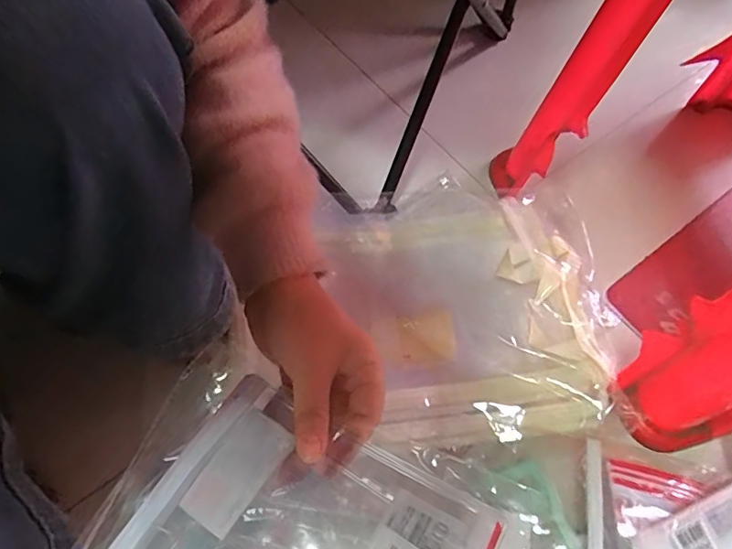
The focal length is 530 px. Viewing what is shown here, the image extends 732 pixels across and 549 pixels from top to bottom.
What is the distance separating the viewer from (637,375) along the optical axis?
0.50 m

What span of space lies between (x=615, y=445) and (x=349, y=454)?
331mm

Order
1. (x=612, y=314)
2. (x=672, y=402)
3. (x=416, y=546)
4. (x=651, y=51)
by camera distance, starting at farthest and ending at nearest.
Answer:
(x=651, y=51) > (x=612, y=314) > (x=672, y=402) > (x=416, y=546)

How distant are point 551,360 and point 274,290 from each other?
1.033 feet

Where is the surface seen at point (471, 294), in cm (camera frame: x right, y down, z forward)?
(11.1, 2.1, 55.0)

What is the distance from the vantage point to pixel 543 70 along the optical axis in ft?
2.89

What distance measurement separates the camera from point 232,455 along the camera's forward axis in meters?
0.30

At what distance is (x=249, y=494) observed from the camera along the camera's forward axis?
0.29 metres

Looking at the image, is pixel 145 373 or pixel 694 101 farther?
pixel 694 101

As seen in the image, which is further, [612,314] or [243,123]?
[612,314]

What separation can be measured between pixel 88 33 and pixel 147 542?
0.821ft

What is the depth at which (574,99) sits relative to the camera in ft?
1.88

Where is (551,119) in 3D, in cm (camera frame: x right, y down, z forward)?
(21.1, -17.7, 59.9)

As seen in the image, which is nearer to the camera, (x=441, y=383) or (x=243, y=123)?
(x=243, y=123)

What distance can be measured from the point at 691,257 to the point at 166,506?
60.8 cm

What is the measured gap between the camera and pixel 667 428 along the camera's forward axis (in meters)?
0.50

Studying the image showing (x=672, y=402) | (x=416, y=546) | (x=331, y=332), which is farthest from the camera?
(x=672, y=402)

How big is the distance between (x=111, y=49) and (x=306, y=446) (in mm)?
213

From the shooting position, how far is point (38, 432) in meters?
0.48

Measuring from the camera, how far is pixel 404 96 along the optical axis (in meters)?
0.72

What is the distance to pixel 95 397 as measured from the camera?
508mm

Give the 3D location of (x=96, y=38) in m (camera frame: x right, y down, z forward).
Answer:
(-0.102, -0.089, 0.200)

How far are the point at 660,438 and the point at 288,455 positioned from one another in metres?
0.40
